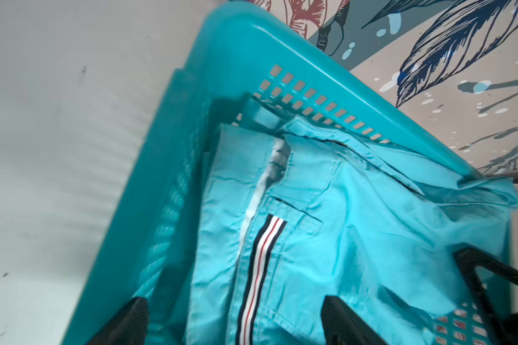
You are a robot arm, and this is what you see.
<question>With a tolerance of 0.04 m, is the gripper pointed at the teal basket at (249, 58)? (yes/no)</question>
<answer>No.</answer>
<question>How much approach distance remains between the fingertips and the teal basket (m)?</question>
<answer>0.101 m.</answer>
